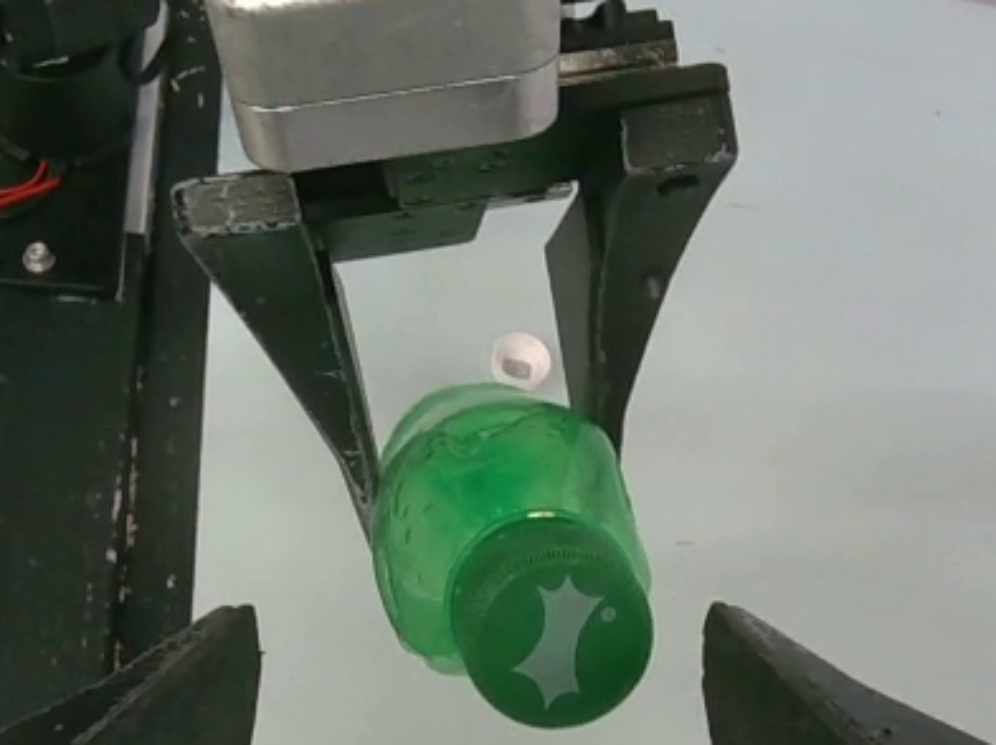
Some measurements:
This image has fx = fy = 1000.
[request] Do the jaws appear to the right of the green cap at pixel 551,601?
[reply] Nope.
[request] If the green bottle at pixel 510,563 had to go to where the green cap at pixel 551,601 is, what would the move be in the camera's left/right, up/down and forward/back directions? I need it in centimetres.
[reply] right by 0.6, down by 0.6, back by 0.1
